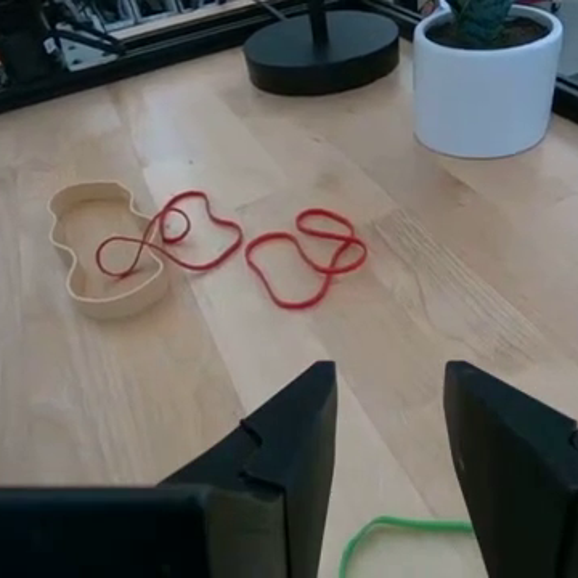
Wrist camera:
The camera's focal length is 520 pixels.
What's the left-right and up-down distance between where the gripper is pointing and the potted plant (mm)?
right: 88 / up: 92

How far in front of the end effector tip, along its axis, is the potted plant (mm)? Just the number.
284

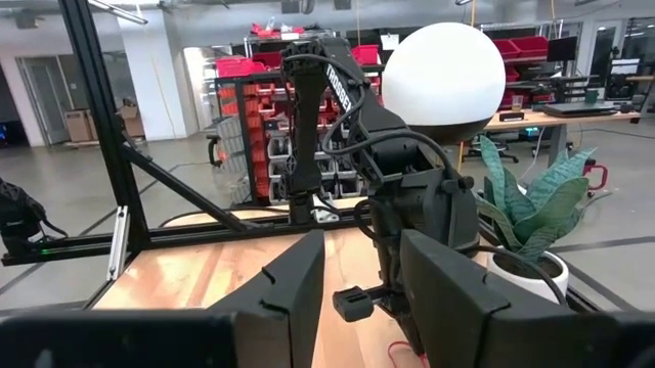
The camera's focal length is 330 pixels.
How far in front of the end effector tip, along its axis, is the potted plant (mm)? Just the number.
255

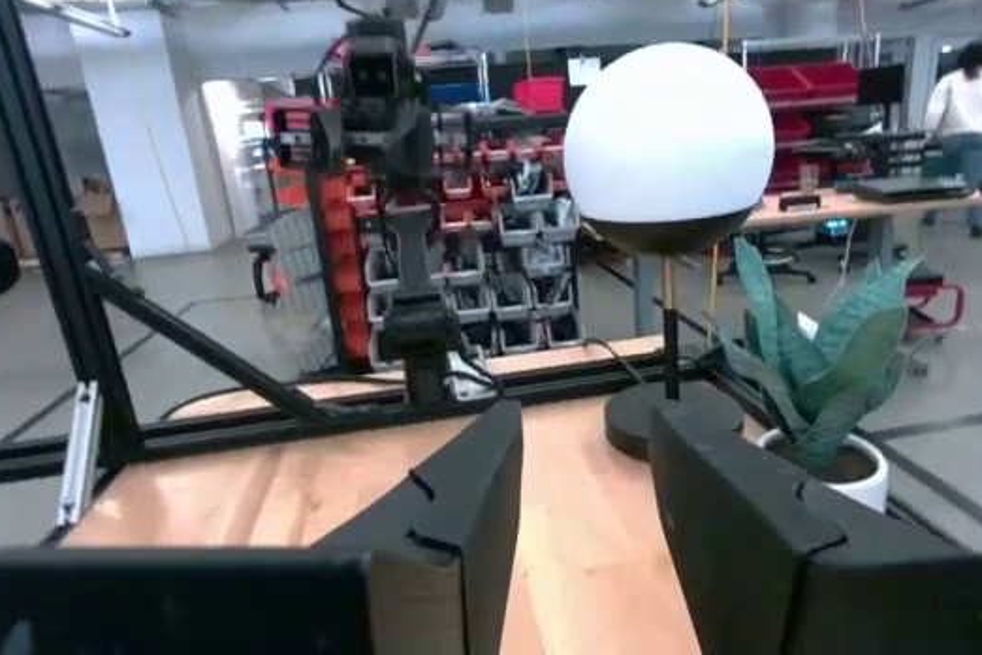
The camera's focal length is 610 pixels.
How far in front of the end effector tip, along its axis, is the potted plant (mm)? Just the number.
279

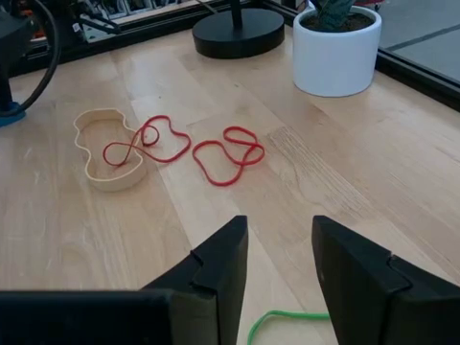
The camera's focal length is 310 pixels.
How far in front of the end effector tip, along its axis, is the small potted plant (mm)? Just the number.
284

